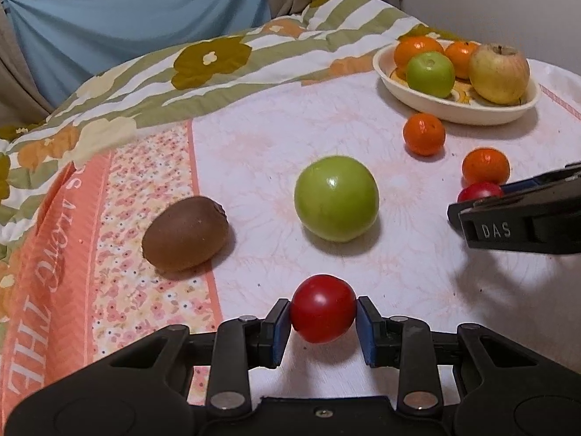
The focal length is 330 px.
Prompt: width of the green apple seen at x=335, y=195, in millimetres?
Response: Probably around 53 millimetres.

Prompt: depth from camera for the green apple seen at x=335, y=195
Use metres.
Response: Roughly 0.194 metres from the viewpoint.

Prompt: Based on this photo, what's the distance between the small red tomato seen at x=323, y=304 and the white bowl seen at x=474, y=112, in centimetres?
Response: The distance is about 23.2 centimetres.

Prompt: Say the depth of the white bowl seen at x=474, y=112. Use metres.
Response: 0.262 metres from the camera.

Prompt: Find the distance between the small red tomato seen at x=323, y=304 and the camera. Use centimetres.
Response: The camera is 13.9 centimetres from the small red tomato seen at x=323, y=304.

